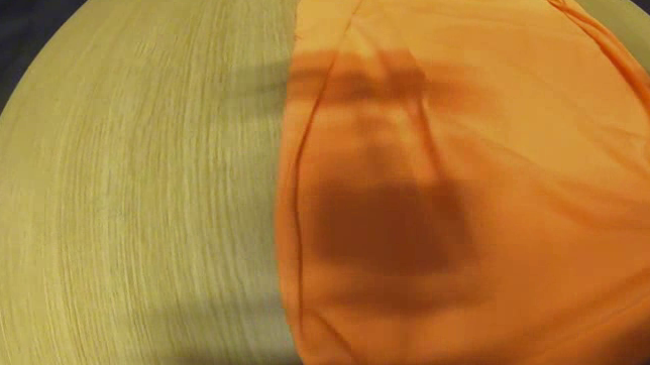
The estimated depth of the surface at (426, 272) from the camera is 0.14m.
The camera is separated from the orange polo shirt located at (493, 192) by 0.15m.
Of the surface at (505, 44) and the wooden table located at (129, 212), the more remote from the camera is the surface at (505, 44).
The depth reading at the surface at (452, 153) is 0.16m.
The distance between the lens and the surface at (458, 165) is 0.16m.
